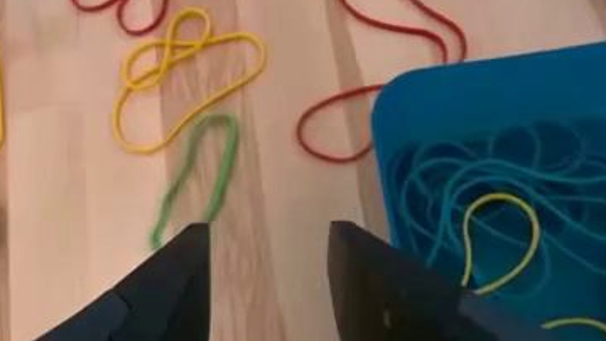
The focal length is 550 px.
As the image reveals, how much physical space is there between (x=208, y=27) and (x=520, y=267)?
183mm

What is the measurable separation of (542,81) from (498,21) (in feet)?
0.212

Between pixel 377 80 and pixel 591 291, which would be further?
pixel 377 80

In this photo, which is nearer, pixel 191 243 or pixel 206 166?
pixel 191 243

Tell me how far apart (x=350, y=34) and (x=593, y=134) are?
4.53 inches

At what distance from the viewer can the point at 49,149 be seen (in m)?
0.274

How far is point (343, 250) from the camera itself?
0.097m

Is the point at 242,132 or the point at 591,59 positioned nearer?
the point at 591,59

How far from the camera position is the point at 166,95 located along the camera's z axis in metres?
0.275

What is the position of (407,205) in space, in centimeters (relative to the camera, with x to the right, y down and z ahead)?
(4.5, 1.5, 25.1)

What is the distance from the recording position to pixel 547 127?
0.251 meters

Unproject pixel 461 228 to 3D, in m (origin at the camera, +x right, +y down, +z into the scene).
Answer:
(0.067, 0.025, 0.247)

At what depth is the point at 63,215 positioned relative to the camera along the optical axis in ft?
0.874

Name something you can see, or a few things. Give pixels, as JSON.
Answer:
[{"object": "red band", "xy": [382, 12]}]

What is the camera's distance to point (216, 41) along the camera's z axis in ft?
0.916

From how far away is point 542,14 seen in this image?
271mm

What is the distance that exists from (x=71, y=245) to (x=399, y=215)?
0.159 m

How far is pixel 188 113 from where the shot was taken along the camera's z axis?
0.272 m
